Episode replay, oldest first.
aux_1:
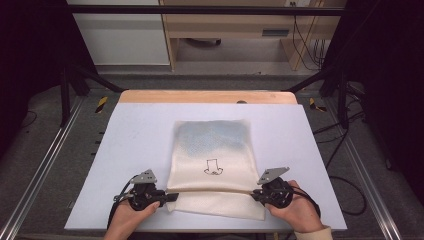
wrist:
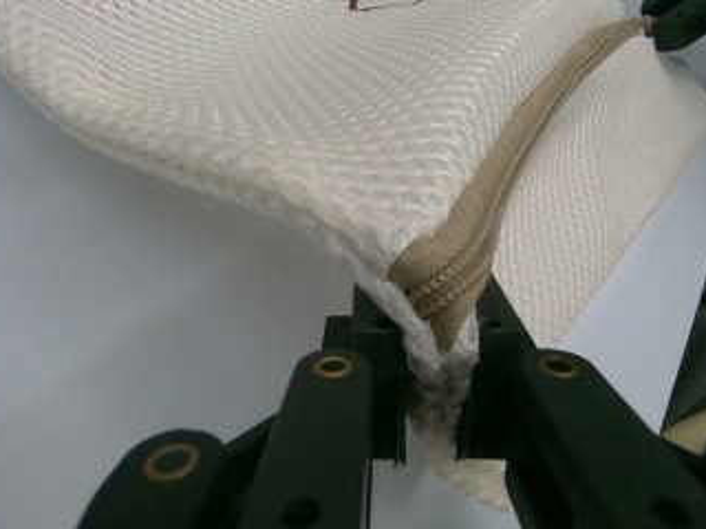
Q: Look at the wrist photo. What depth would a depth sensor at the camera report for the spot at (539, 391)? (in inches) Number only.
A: 2.4
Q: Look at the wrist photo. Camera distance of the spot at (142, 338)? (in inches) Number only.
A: 4.4
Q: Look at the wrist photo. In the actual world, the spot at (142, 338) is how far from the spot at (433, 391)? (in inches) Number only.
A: 2.8
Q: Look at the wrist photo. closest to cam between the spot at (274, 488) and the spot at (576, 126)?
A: spot at (274, 488)
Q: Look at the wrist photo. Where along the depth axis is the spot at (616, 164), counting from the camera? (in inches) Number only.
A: 7.1
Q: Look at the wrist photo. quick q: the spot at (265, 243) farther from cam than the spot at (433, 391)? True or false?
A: True
